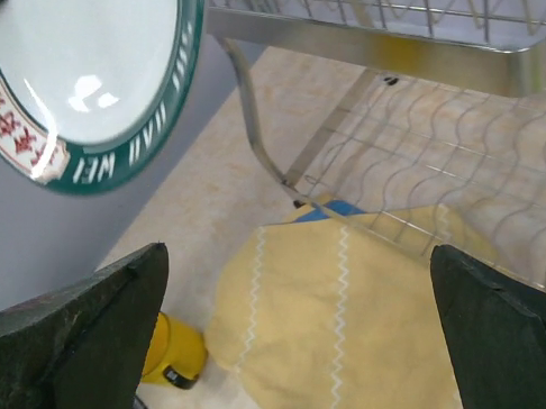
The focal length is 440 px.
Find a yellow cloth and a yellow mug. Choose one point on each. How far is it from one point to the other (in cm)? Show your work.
Yellow cloth: at (325, 324), depth ≈ 54.3 cm
Yellow mug: at (174, 361), depth ≈ 54.5 cm
Gap in the image plane ≈ 19.3 cm
Depth gap = 54.5 − 54.3 = 0.2 cm
Distance = √(gap in the image plane² + depth gap²) = √(19.3² + 0.2²) = 19.3 cm
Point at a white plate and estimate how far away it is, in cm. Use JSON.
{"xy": [84, 56], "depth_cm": 22.9}
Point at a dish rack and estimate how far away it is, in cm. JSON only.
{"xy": [515, 153], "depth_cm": 57.5}
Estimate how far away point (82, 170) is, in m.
0.23
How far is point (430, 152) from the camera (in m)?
0.63
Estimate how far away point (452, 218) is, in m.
0.54
